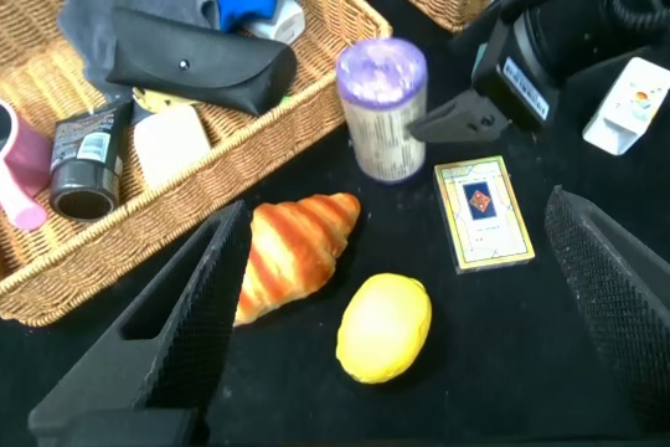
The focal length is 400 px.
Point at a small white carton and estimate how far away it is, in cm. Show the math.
Position in the image: (630, 104)
Endpoints: (602, 149), (656, 64)
Apparent size = √((656 − 602)² + (149 − 64)²) = 101 px
True size ≈ 8.9 cm
Distance = focal length × true size ÷ apparent size = 400 × 8.9 ÷ 101 = 35.2 cm
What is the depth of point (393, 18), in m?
0.463
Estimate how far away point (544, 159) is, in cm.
37.7
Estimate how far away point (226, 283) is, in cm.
9.9
